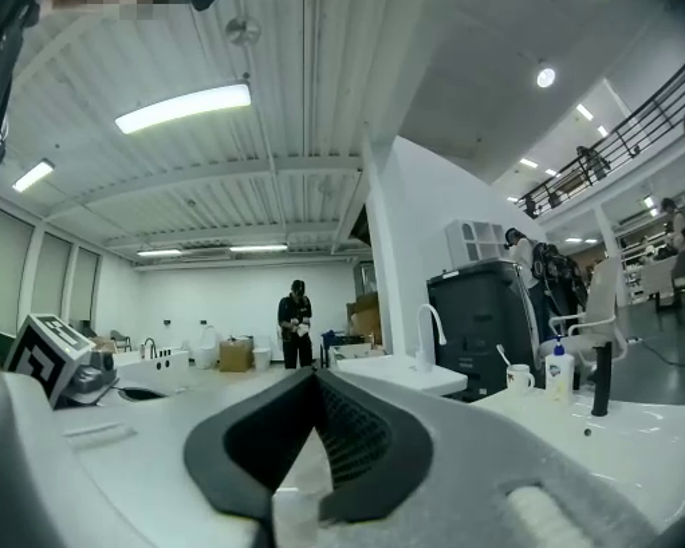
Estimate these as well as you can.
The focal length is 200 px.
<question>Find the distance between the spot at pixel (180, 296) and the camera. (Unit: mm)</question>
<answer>4018 millimeters</answer>
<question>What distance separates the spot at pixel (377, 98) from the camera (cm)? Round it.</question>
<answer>138 centimeters</answer>
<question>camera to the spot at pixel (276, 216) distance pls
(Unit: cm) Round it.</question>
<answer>326 centimeters</answer>
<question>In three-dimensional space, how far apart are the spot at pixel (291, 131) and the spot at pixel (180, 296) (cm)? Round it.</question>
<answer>462 centimeters</answer>
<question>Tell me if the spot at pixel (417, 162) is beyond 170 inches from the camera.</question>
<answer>no</answer>
